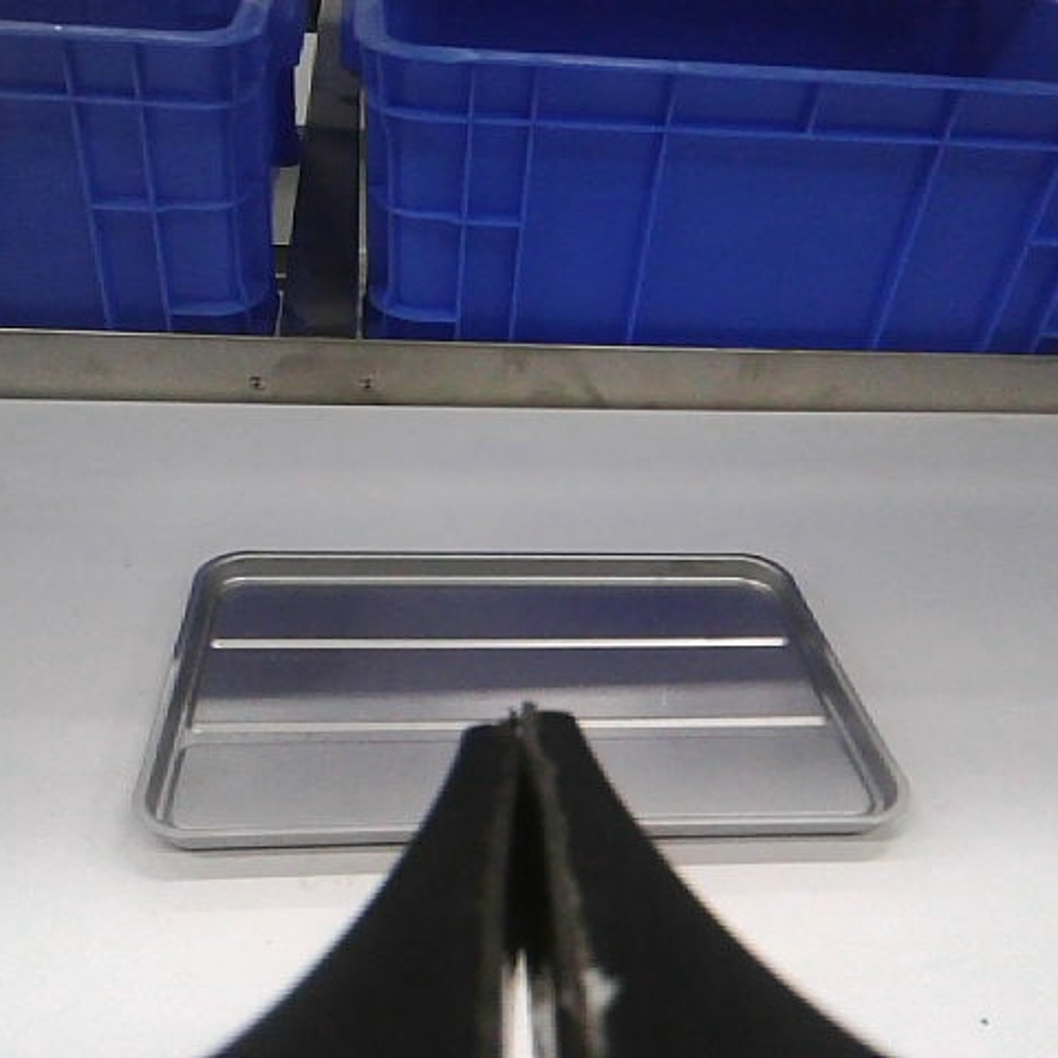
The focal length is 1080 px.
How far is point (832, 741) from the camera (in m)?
0.378
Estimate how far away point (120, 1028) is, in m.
0.272
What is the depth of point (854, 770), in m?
0.367
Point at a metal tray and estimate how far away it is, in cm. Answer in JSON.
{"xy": [329, 682], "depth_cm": 38.5}
